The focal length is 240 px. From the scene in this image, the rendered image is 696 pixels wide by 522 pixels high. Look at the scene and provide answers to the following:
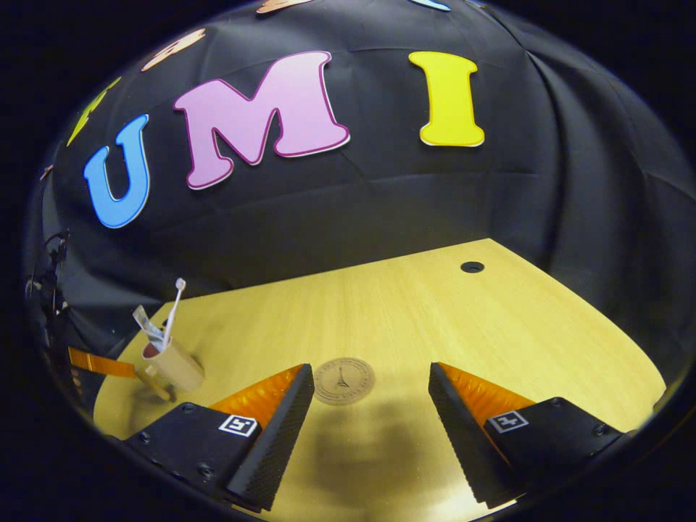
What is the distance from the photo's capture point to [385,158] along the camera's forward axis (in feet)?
1.43

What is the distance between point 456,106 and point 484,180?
8.56 inches

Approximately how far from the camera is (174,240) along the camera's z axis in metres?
0.48

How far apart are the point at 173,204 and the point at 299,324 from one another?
0.44 metres

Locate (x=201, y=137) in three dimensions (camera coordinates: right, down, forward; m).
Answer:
(-0.312, -0.295, 0.349)

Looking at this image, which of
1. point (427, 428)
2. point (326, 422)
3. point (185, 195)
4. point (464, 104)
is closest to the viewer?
point (427, 428)

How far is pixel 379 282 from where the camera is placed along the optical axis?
48.5 centimetres

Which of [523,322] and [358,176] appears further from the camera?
[358,176]

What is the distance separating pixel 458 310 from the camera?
0.34 metres

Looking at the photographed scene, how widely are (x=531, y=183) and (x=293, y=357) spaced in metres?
0.71

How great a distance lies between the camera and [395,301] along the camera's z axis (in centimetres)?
41.0

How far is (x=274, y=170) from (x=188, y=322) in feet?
1.56

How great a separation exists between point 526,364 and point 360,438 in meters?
0.23

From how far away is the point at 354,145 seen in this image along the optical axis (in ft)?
1.36

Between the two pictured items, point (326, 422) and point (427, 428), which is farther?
point (326, 422)

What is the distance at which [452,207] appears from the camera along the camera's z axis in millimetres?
507

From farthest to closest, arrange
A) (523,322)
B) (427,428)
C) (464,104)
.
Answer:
(464,104)
(523,322)
(427,428)

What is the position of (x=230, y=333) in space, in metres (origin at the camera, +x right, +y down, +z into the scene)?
(-0.249, 0.170, 0.423)

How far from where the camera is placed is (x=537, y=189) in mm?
440

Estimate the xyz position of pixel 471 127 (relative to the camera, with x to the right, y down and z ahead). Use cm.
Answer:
(27.1, -34.4, 38.8)

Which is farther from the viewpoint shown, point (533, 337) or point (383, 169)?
point (383, 169)

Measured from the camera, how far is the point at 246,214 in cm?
47.9

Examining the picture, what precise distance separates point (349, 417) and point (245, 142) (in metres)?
0.55
